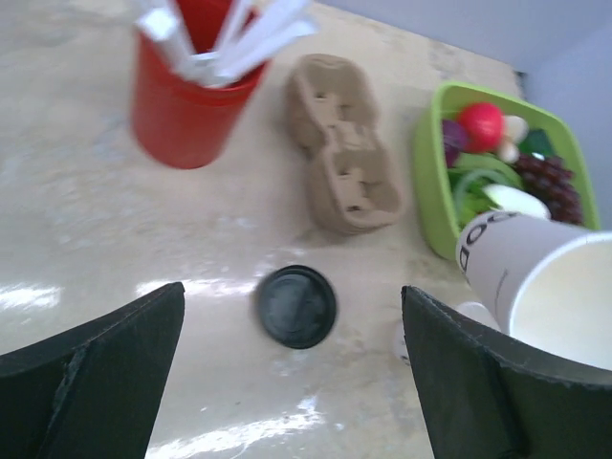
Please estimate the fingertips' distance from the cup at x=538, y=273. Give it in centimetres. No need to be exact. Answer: 13
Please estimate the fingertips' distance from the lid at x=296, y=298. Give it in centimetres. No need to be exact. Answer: 28
